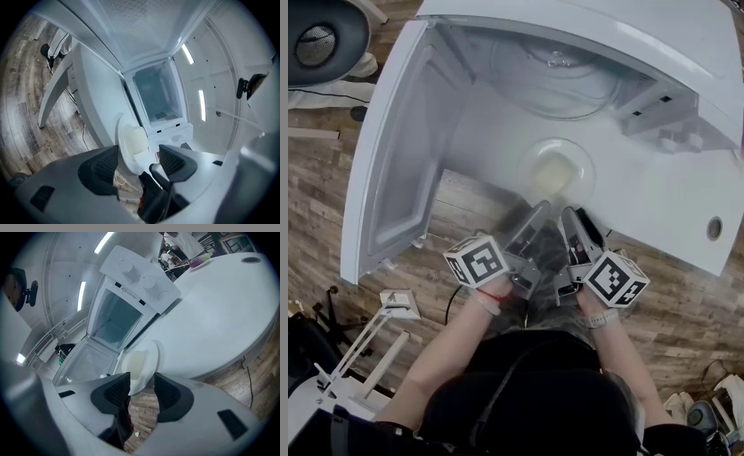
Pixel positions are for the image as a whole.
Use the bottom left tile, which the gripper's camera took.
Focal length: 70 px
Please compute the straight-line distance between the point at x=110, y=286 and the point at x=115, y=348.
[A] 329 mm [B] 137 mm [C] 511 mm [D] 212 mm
[A]

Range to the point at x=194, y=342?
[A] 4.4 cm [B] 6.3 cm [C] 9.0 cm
[C]

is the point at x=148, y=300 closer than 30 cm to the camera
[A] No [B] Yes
[B]

